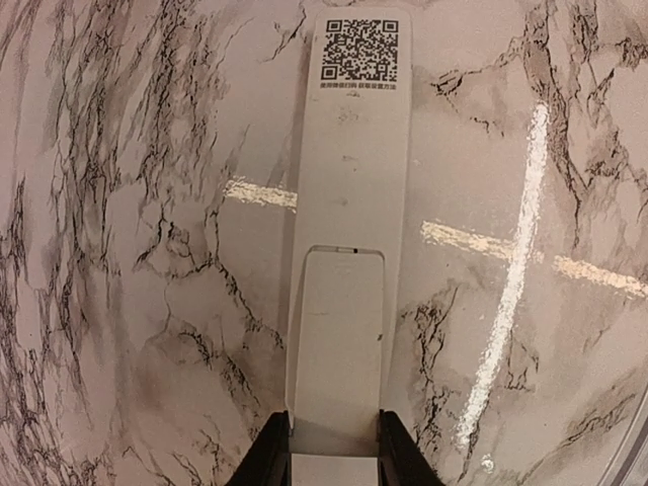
Query: Estimate the true distance between the point at (x=566, y=448) and the point at (x=142, y=15). Round it.
Result: About 12 inches apart.
Query: Depth estimate for the point at (x=142, y=15), please. Round it.
Result: The camera is 6 inches from the point at (x=142, y=15).
Query: What's the length of the vector from the point at (x=220, y=282) to the point at (x=519, y=181)? Round it.
Result: The distance is about 5 inches.
Query: Find the distance between the point at (x=519, y=181) and the camera. Round it.
Result: I'd estimate 4 inches.
Query: Can you tell how far the point at (x=550, y=201) is from the camera? Round it.
Result: 4 inches from the camera.
